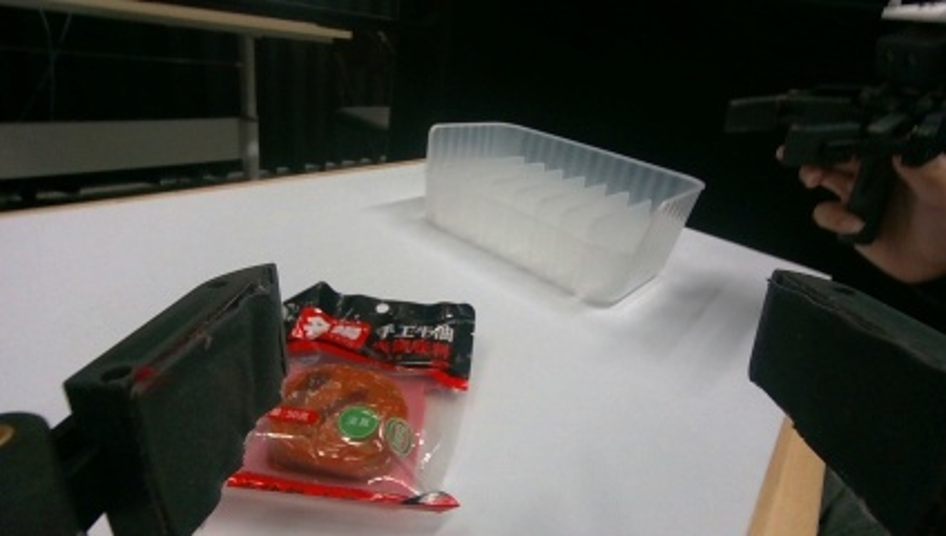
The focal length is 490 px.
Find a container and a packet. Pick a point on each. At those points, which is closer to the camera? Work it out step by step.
Container: at (563, 206), depth ≈ 40.9 cm
Packet: at (353, 441), depth ≈ 20.6 cm
Compare the depths: 20.6 < 40.9
Closer to the camera: packet
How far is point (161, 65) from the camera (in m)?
1.857
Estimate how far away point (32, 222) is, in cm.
35.9
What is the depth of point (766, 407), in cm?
30.8
